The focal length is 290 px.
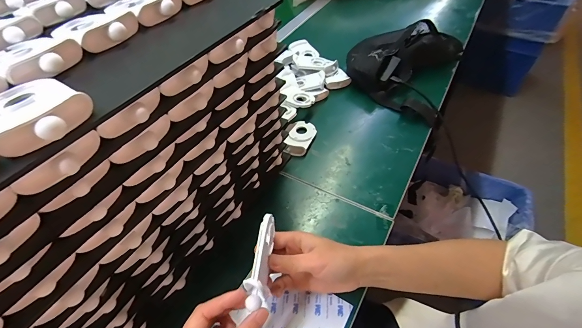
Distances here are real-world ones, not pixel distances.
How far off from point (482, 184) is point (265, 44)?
1303 mm

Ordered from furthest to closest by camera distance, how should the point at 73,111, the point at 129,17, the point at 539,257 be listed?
the point at 539,257 > the point at 129,17 > the point at 73,111

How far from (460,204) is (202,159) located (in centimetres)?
134.3

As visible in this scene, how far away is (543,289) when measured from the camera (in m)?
0.246

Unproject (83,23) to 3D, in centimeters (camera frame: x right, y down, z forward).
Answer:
(-20.4, -13.8, 28.8)

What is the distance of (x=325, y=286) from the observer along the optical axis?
348mm

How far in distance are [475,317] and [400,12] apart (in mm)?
1065

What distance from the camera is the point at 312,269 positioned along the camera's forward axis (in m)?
0.326

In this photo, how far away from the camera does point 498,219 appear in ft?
4.058

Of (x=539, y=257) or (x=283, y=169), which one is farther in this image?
(x=283, y=169)

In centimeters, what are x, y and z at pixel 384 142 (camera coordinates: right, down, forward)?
(17.5, -4.1, 54.8)

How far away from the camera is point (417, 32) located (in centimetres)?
70.2

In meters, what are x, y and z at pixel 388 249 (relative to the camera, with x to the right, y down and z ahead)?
(0.120, 0.105, 0.360)

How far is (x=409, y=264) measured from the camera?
35.0cm

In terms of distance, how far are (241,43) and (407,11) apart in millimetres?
1058

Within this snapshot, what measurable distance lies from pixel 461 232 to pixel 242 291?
1086 millimetres

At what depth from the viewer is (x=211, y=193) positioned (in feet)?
1.238

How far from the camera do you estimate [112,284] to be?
288mm

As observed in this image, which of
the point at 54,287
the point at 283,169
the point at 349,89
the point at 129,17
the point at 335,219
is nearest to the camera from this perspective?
the point at 54,287

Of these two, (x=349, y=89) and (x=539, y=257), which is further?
(x=349, y=89)

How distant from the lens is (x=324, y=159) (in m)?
0.525

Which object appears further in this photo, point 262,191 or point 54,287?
point 262,191

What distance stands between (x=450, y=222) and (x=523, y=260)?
85.6 centimetres
